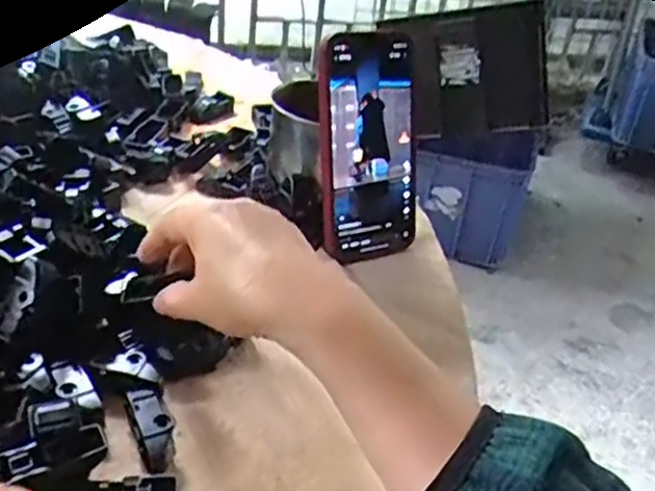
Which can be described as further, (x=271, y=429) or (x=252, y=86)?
(x=252, y=86)

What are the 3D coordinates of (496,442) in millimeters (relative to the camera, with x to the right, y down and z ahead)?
(73, 86, 302)

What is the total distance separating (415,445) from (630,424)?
1.43 m

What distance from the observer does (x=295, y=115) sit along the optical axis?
51.2cm

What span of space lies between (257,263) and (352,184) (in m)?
0.18

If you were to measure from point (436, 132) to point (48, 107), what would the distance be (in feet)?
4.62

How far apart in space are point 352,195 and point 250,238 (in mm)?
172

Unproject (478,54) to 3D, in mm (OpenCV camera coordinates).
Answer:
(395, -498, 1808)

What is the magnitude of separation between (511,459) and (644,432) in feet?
4.70

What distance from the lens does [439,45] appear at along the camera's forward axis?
1.86 meters

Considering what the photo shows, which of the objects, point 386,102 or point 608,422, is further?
point 608,422

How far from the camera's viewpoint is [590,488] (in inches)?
12.83

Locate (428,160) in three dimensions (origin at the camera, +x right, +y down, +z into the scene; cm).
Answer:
(27.9, -23.3, 191.0)

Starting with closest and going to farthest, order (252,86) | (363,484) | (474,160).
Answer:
1. (363,484)
2. (252,86)
3. (474,160)

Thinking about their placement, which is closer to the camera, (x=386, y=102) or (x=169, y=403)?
(x=169, y=403)

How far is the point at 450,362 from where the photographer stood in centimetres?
44.1

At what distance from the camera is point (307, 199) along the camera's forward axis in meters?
0.53

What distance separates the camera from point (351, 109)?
488 millimetres

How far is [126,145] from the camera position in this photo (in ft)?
1.93

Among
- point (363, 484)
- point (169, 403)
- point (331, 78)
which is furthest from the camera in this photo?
point (331, 78)

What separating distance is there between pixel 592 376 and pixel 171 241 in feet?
5.20

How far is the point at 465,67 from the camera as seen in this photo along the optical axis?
1.82 meters

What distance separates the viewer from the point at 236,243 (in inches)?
13.46
